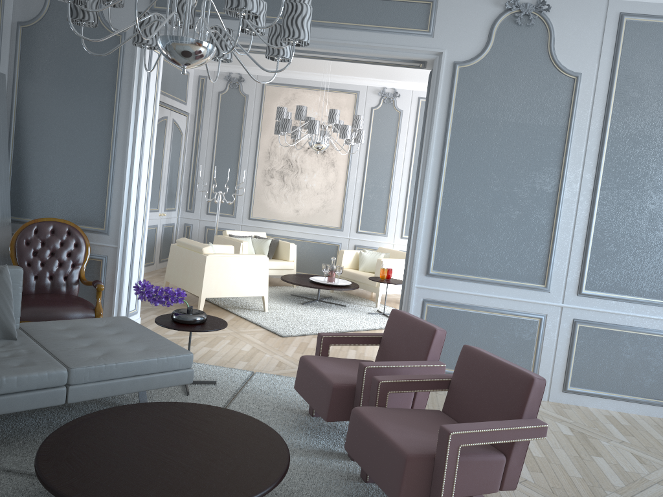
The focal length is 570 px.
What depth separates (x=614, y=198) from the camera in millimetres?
3751

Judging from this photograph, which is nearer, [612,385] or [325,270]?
[612,385]

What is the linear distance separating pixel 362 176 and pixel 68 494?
6154mm

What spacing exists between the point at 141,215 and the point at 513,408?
311 centimetres

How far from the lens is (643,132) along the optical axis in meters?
3.70

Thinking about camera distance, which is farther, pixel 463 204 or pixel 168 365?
pixel 463 204

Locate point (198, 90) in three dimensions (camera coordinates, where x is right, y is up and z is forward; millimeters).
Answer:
(-1785, 1980, 7700)

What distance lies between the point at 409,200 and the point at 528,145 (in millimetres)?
3725

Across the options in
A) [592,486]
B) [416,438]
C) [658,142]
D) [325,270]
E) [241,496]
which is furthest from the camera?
[325,270]

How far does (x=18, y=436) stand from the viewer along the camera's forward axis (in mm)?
2511

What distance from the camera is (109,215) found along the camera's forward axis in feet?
13.6

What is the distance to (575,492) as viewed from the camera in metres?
2.62

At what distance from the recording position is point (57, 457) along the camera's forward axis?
1930 millimetres

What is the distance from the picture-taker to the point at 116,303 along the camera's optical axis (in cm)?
418

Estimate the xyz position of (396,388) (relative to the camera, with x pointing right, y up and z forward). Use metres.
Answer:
(0.28, -0.64, 2.46)

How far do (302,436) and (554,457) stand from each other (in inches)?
51.9

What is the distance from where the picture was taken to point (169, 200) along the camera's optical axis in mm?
7457

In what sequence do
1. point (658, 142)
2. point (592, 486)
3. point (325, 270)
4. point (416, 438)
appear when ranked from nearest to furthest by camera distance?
point (416, 438), point (592, 486), point (658, 142), point (325, 270)

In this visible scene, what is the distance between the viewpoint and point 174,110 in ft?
23.7

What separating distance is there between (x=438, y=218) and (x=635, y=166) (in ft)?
4.28

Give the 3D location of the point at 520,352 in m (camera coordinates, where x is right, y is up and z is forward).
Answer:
(1.28, -0.77, 3.88)

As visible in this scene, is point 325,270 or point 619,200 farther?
point 325,270

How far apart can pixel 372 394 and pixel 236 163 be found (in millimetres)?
5712
